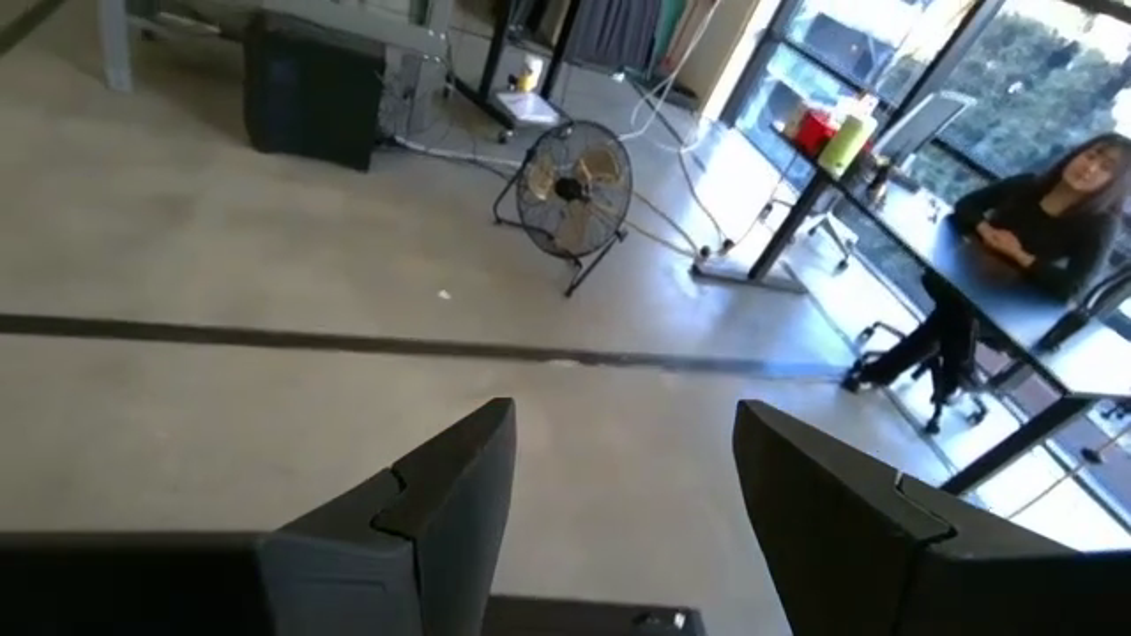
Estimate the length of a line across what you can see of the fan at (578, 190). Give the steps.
True size ≈ 53.4 cm
Edge pixels: (532, 240), (620, 146)
Apparent size = √((620 - 532)² + (240 - 146)²) = 129 px
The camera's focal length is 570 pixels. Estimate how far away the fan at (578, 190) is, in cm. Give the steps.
Depth = focal length · true size / apparent size = 570 · 53.4 / 129 = 236.0 cm
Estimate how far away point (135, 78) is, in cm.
233.9
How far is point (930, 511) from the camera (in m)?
0.06
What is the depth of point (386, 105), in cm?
251.3
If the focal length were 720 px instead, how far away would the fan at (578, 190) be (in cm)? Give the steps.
Depth = focal length · true size / apparent size = 720 · 53.4 / 129 = 298.0 cm
